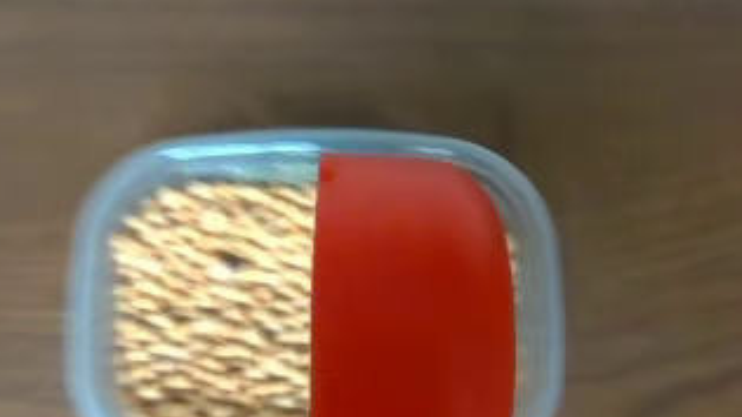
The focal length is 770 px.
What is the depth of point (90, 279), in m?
0.258
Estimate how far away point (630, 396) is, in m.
0.313
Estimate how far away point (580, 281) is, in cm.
32.1
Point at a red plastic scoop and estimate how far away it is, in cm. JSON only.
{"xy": [413, 312], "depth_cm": 10.6}
